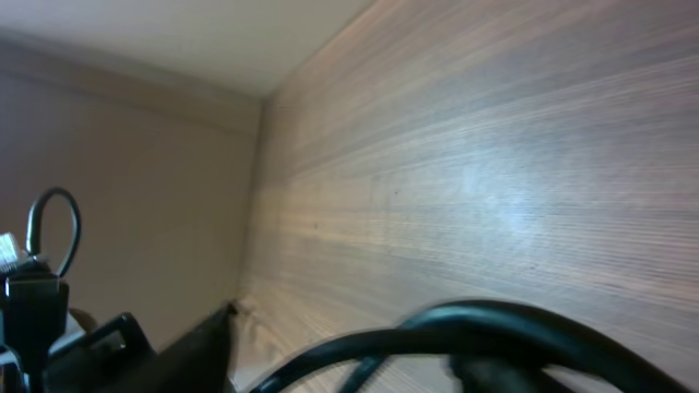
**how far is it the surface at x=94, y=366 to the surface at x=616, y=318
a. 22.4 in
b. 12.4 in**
b

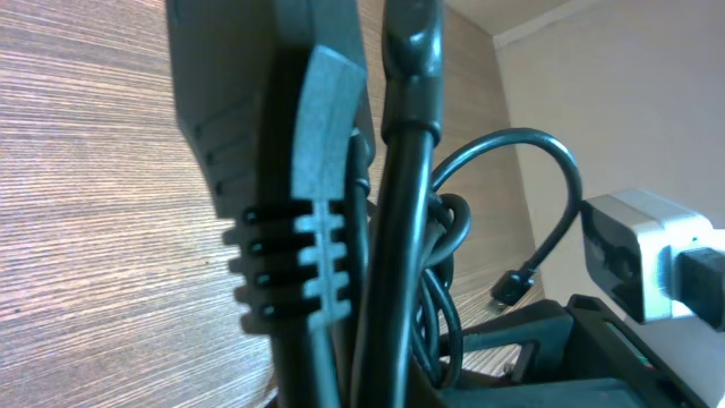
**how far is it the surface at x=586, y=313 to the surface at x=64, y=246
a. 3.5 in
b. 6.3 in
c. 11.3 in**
c

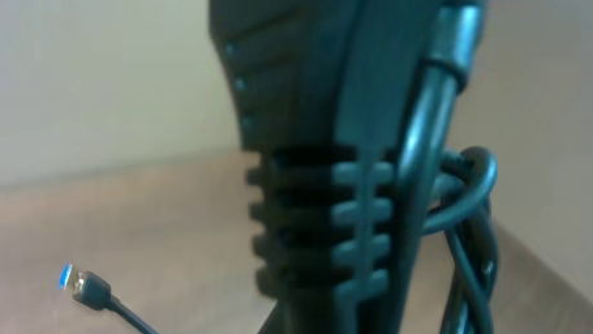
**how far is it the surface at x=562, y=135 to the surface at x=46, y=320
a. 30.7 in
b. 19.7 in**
a

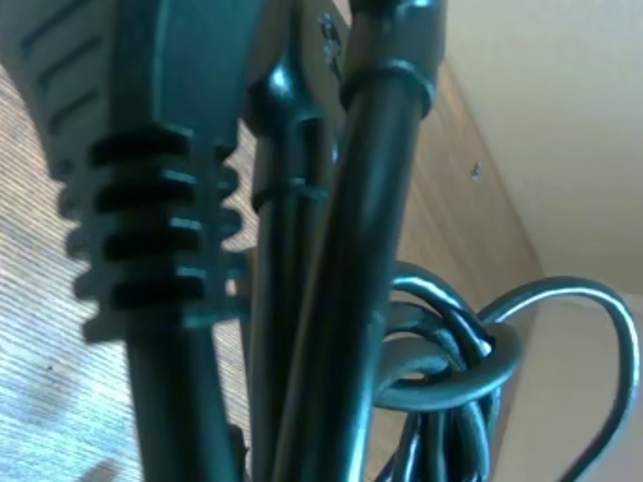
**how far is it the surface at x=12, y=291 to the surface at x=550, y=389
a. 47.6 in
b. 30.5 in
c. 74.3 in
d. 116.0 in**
b

